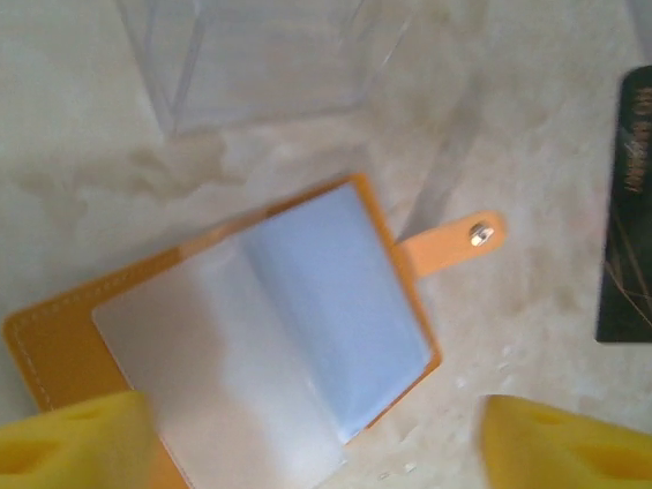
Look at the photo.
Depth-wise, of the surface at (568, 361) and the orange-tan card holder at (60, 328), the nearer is the orange-tan card holder at (60, 328).
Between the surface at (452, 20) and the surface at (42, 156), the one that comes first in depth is the surface at (42, 156).
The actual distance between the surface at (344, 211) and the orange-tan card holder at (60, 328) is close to 12.2 centimeters.
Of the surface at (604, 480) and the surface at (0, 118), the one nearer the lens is the surface at (604, 480).
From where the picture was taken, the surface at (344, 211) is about 20.7 centimeters away.
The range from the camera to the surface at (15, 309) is 13.2 centimeters.
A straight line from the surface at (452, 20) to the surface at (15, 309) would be 30.4 centimeters long.
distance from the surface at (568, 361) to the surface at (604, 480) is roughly 28.5 centimeters
